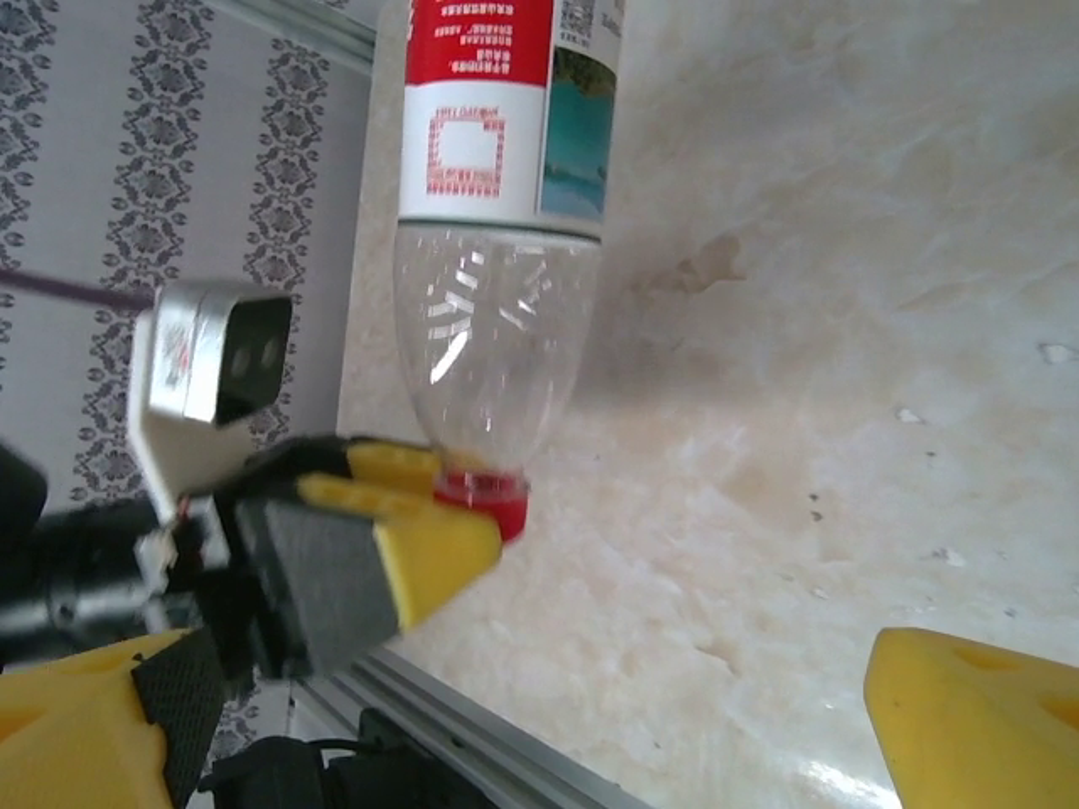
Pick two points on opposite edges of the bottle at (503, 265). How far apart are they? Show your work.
Real span ≈ 5.9 cm
Edges: (395, 257), (597, 272)
Span in pixels = sqrt((597 - 395)^2 + (272 - 257)^2) = 203 px
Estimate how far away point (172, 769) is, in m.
0.083
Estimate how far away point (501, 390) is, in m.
0.196
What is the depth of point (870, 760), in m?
0.252
